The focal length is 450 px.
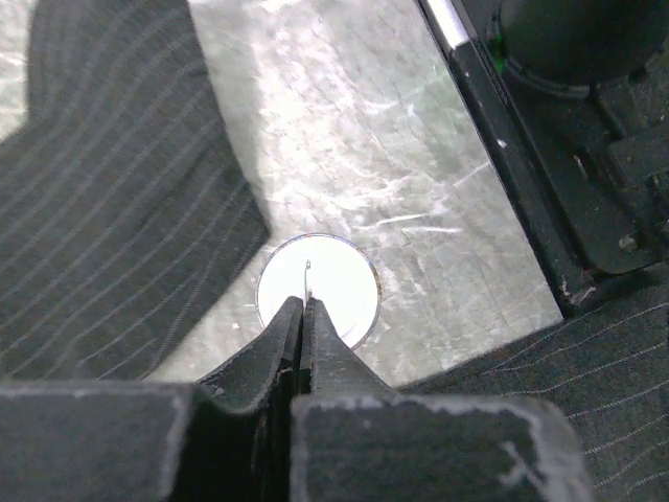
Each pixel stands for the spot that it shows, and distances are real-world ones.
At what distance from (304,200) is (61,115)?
12.6 cm

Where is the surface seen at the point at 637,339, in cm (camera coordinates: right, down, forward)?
(10.4, 3.0, 15.5)

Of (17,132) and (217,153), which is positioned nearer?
(217,153)

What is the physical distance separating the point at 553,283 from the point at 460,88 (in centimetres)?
9.8

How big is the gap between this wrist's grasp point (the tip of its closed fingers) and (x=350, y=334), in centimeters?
1.7

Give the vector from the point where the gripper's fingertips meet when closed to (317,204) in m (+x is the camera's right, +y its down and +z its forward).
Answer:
(0.001, -0.040, 0.057)

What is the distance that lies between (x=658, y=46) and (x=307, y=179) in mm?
143

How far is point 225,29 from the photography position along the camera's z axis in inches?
9.14

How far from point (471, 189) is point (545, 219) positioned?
0.032 metres

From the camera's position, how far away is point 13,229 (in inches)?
8.68

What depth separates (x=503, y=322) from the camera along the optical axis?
18.3 centimetres

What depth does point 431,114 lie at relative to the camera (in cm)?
20.5

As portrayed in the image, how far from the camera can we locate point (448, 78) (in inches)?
8.13

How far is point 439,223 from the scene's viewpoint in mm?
195

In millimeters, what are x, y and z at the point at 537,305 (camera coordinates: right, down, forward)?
(82, 22, 182)

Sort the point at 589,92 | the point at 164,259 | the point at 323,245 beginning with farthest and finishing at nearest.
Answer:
the point at 164,259
the point at 589,92
the point at 323,245

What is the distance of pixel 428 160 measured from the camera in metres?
0.201

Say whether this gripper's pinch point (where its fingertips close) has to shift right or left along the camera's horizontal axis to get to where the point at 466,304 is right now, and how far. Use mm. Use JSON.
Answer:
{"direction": "right", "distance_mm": 64}

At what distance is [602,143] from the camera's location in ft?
0.590

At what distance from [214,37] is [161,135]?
0.073m

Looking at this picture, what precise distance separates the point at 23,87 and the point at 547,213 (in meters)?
0.281

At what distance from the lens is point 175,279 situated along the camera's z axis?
208 millimetres

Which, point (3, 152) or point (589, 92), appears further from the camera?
point (3, 152)

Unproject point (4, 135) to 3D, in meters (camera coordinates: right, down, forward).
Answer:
(-0.183, -0.064, 0.245)

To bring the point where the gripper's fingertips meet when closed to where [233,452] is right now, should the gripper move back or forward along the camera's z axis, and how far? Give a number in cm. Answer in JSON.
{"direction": "back", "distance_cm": 10.4}

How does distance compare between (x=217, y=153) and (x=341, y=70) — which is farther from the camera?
(x=341, y=70)

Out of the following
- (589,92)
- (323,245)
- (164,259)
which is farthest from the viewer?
(164,259)
